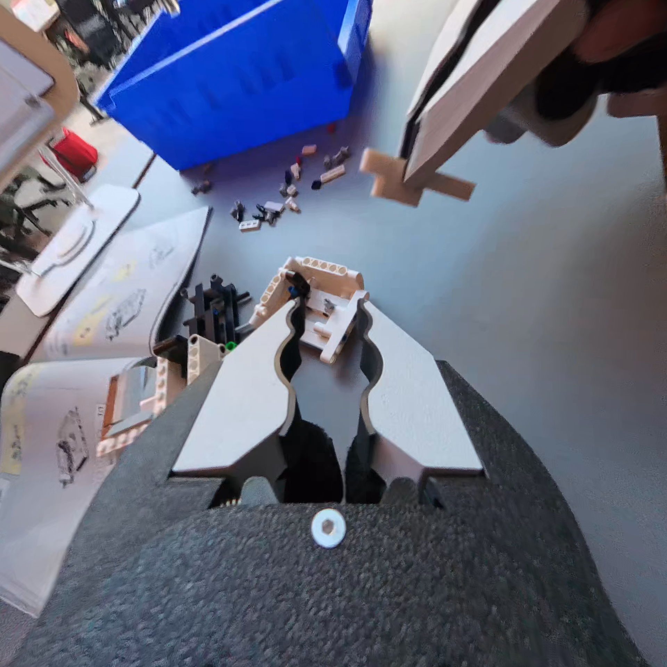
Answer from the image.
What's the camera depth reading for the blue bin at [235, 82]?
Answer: approximately 27.8 centimetres
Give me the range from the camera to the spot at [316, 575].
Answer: approximately 4.4 centimetres
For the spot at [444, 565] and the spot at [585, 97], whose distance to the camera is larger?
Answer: the spot at [585, 97]
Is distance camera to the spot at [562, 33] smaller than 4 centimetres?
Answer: no
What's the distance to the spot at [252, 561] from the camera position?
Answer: approximately 4.6 centimetres
